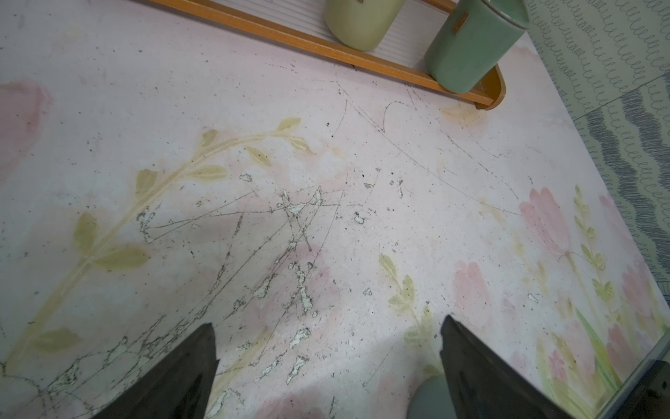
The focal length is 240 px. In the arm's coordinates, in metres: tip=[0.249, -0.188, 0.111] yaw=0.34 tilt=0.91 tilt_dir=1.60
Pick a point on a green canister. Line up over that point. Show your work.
Green canister: pixel (485, 25)
Where the gripper would land: (283, 322)
Gap right in the picture ≈ 0.173 m
Gap up in the picture ≈ 0.265 m
Picture right, in the arm's axes = (cos(yaw), sin(yaw)) = (cos(0.34), sin(0.34)) = (0.943, 0.333)
Picture up, in the arm's axes = (-sin(yaw), cos(yaw)) = (-0.333, 0.943)
Move = gap right * picture right + gap up * picture up = 0.173 * (0.943, 0.333) + 0.265 * (-0.333, 0.943) = (0.075, 0.308) m
Goal = tip + move = (0.249, -0.188) + (0.075, 0.308) = (0.324, 0.120) m
Distance to move = sqrt(0.075^2 + 0.308^2) = 0.317 m
Already lined up (within 0.02 m)? 0.317 >= 0.02, so no
